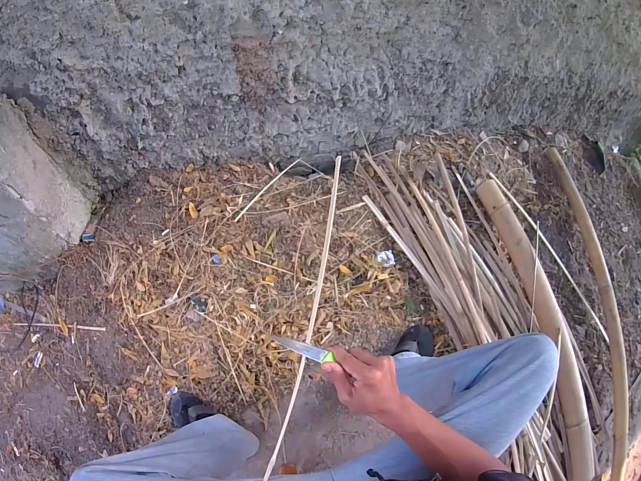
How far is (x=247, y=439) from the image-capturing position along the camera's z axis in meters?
0.62

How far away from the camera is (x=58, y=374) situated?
2.175 feet

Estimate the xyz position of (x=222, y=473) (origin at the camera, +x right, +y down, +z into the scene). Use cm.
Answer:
(-19.1, 48.9, 51.1)

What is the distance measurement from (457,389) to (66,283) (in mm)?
1131

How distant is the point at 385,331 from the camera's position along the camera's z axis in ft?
2.77

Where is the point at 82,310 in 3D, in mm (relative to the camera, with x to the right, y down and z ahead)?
(-729, 210, 760)

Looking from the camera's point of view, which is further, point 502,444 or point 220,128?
point 220,128

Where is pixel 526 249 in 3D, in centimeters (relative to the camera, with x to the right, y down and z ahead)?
(64.2, 1.5, 83.3)

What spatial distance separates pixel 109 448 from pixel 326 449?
63.6cm

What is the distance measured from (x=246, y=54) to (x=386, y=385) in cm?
77.8

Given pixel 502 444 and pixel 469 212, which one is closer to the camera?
pixel 502 444

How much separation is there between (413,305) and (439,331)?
0.11 metres

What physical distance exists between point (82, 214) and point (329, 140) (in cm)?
87.4

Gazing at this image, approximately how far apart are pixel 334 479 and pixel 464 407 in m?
0.23

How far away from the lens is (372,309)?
861 millimetres

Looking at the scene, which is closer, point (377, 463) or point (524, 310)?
point (377, 463)

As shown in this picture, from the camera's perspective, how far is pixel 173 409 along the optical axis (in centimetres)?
69.6

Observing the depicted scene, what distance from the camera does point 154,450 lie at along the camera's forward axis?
0.45m

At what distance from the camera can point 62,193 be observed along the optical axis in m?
0.73

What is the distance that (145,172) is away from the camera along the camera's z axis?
900 millimetres

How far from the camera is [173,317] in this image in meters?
0.80
